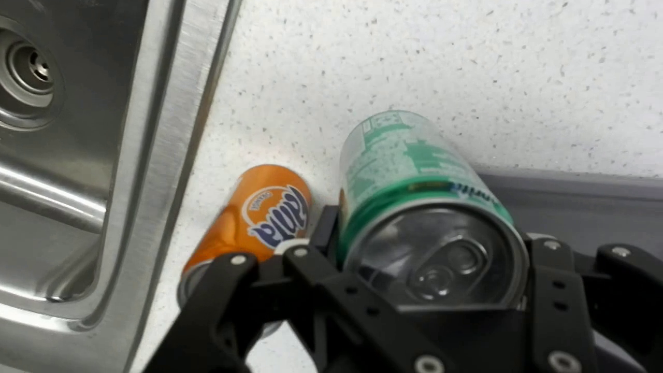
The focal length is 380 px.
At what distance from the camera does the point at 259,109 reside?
0.804 ft

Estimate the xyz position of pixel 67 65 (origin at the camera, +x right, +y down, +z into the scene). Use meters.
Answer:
(-0.265, -0.116, 0.375)

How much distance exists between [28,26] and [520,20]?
1.394 feet

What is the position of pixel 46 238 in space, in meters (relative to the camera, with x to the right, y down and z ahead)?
(-0.299, 0.058, 0.391)

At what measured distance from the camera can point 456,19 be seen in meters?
0.215

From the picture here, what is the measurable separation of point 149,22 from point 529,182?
258 mm

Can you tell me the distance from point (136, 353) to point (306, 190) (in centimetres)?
25.3

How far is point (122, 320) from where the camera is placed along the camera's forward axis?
33.8 centimetres

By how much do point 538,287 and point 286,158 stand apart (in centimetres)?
19.2

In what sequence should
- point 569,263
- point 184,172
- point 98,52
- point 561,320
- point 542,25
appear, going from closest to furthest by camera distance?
point 561,320 < point 569,263 < point 542,25 < point 184,172 < point 98,52

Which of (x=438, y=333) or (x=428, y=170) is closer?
(x=438, y=333)

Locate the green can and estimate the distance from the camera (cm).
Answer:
(414,161), 13.5 cm

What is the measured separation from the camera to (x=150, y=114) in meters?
0.250

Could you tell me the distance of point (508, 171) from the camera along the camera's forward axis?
0.256m

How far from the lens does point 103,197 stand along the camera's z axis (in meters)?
0.411

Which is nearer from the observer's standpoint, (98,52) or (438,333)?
(438,333)

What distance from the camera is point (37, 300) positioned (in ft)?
1.123

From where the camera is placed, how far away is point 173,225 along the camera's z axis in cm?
29.0
